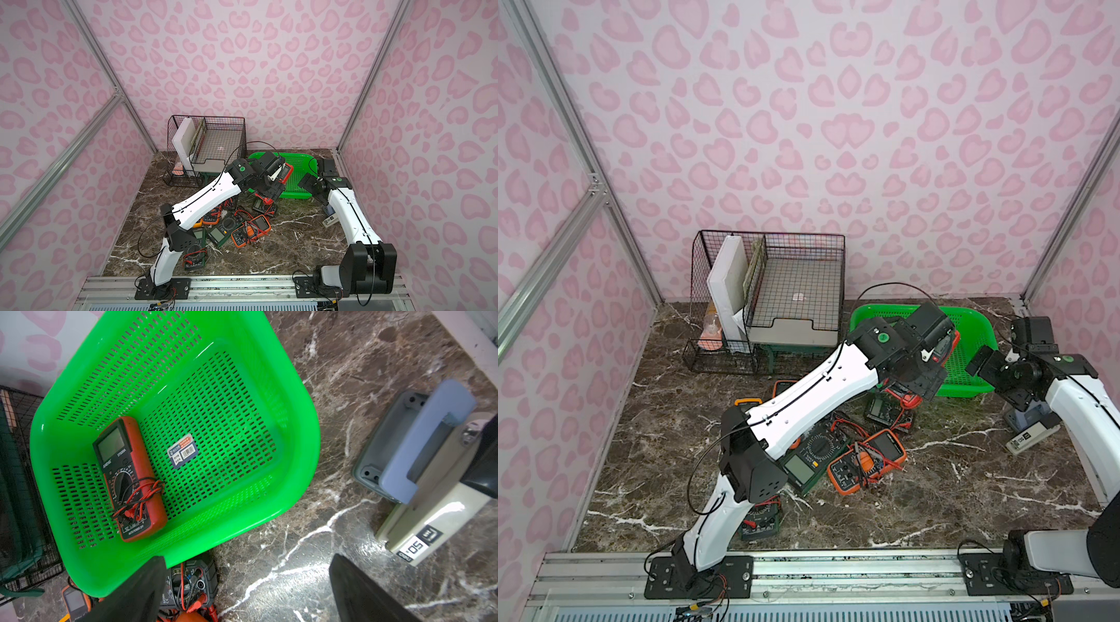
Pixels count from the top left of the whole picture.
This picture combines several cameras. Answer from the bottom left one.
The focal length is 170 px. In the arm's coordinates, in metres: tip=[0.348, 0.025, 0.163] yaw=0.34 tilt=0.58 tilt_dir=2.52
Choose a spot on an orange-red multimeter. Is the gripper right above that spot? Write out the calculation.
Orange-red multimeter: at (129, 478)
Spot straight below the gripper: (286, 508)
Offset right in the picture ≈ -0.240 m
Offset up in the picture ≈ 0.033 m
Picture right, in the arm's axes = (cos(yaw), sin(yaw)) = (cos(0.34), sin(0.34)) = (0.943, 0.333)
Picture up, in the arm's axes = (-sin(yaw), cos(yaw)) = (-0.333, 0.943)
Move = offset right × picture right + offset up × picture up = -0.240 × (0.943, 0.333) + 0.033 × (-0.333, 0.943) = (-0.237, -0.049) m
Goal = tip + move = (0.348, 0.025) + (-0.237, -0.049) = (0.111, -0.024) m
Distance to move = √((-0.237)² + (-0.049)²) = 0.242 m
Lined up (within 0.02 m)? 0.242 ≥ 0.02, so no
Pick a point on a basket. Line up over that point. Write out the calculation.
Basket: at (242, 405)
Spot straight below the gripper: (286, 508)
Offset right in the picture ≈ -0.061 m
Offset up in the picture ≈ 0.132 m
Picture right, in the arm's axes = (cos(yaw), sin(yaw)) = (cos(0.34), sin(0.34)) = (0.943, 0.333)
Picture up, in the arm's axes = (-sin(yaw), cos(yaw)) = (-0.333, 0.943)
Move = offset right × picture right + offset up × picture up = -0.061 × (0.943, 0.333) + 0.132 × (-0.333, 0.943) = (-0.101, 0.104) m
Goal = tip + move = (0.348, 0.025) + (-0.101, 0.104) = (0.247, 0.129) m
Distance to move = √((-0.101)² + 0.104²) = 0.145 m
Lined up already (within 0.02 m)? 0.145 ≥ 0.02, so no
